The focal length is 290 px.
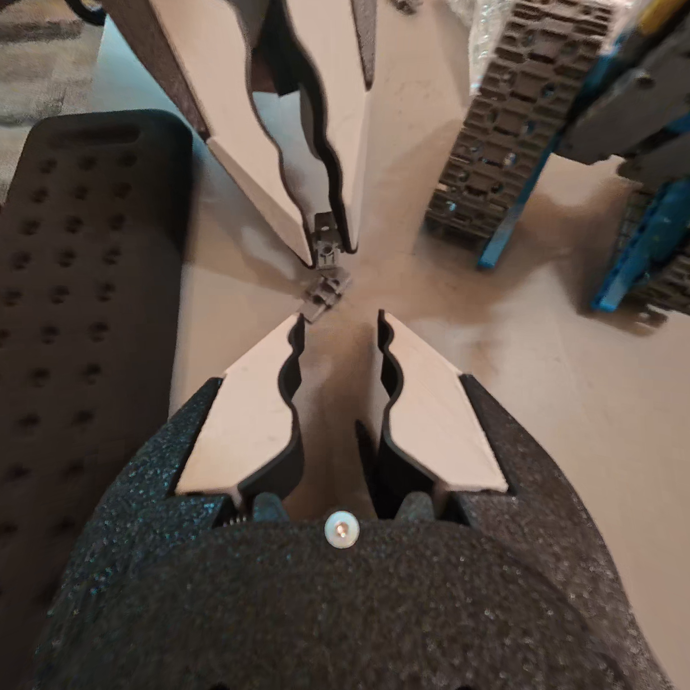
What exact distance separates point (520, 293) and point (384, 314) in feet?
0.313

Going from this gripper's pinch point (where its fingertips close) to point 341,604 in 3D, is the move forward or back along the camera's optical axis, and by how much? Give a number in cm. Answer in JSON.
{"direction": "back", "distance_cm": 10.9}

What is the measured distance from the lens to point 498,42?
11.7 cm

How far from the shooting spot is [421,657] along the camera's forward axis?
38 mm

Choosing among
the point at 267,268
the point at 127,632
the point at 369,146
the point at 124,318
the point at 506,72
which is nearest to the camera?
the point at 127,632

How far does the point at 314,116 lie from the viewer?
4.95 inches

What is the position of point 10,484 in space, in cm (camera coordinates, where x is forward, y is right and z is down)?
(12.3, -14.2, 5.9)

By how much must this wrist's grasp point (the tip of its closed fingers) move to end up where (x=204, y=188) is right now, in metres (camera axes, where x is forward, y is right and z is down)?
(0.039, -0.092, -0.088)

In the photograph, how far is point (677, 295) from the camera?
0.463 ft

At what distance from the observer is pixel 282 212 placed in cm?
12.6

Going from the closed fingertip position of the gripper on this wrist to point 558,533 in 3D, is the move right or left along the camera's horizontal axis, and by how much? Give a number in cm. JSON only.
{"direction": "right", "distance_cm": 4.1}

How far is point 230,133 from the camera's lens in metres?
0.109

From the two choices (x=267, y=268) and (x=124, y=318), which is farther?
(x=267, y=268)

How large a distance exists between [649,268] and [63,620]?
24.1cm

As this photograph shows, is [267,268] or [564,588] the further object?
[267,268]

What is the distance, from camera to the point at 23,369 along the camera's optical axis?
13.7 cm

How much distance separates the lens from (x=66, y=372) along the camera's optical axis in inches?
5.39

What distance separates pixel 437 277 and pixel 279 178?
4.03 inches

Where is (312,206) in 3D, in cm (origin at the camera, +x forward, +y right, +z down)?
(18.8, -2.1, -9.0)

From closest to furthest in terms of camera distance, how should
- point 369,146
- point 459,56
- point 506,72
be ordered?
point 506,72, point 369,146, point 459,56

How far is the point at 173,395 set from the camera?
0.154m

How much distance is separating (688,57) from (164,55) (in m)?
0.161

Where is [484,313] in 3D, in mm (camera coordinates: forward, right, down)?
(167, 80, -18)

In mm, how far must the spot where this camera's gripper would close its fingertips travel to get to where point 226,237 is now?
95

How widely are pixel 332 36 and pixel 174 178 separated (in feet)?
0.404

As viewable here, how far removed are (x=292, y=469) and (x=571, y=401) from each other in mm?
154

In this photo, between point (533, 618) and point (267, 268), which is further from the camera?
point (267, 268)
